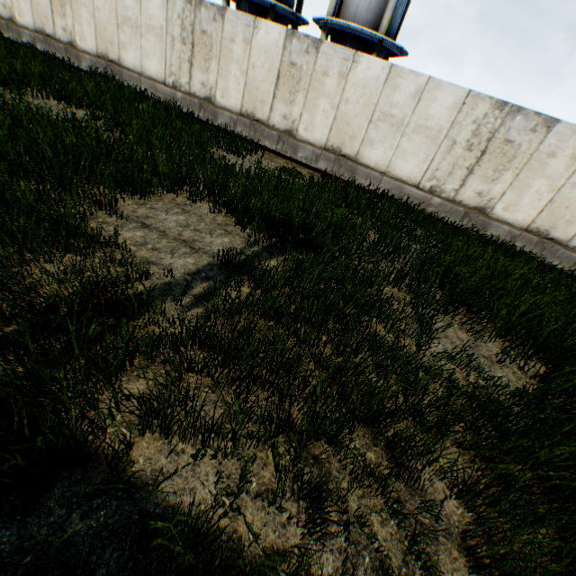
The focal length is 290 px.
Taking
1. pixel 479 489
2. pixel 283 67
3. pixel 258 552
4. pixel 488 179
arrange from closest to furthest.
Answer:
pixel 258 552 < pixel 479 489 < pixel 488 179 < pixel 283 67

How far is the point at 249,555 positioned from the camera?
79.0 inches

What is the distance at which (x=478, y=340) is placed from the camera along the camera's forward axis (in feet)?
16.5

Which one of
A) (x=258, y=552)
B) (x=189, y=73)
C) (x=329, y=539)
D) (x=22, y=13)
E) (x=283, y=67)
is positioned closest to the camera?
(x=258, y=552)

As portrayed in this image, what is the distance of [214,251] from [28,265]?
7.80ft

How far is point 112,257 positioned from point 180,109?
1000 centimetres

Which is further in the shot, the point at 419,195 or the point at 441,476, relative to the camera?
the point at 419,195

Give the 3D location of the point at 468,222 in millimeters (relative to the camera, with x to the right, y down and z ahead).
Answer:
(6246, -2259, 9969)

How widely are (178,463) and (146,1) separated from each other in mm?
15475

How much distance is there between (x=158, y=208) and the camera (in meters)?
5.48

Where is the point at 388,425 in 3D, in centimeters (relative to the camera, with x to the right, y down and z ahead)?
(101, 138, 289)

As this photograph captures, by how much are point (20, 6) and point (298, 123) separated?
1424 cm

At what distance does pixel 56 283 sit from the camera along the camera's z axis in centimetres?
338

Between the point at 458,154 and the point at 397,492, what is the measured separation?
10.2 metres

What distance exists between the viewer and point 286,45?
9703 millimetres

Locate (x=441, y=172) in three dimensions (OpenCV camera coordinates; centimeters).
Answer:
(514, -387, 964)

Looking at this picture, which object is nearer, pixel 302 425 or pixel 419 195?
pixel 302 425

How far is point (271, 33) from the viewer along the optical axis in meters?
9.72

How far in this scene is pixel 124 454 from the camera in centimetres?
204

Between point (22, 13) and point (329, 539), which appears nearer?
point (329, 539)

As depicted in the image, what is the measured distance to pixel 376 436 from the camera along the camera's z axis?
9.87 feet

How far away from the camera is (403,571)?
86.1 inches

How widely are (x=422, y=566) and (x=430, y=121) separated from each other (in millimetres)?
10734
